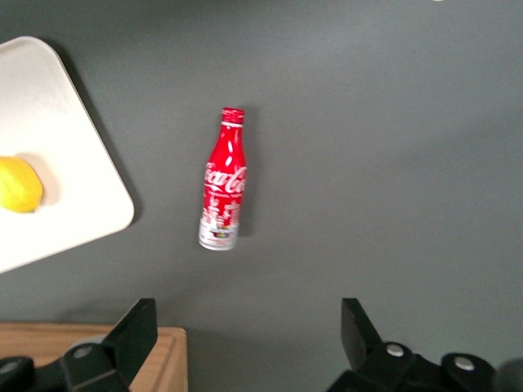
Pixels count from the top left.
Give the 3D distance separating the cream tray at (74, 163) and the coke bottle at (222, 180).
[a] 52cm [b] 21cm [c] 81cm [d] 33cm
b
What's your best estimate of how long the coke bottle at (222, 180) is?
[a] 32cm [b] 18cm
b
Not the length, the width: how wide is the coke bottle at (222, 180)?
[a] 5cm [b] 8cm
a
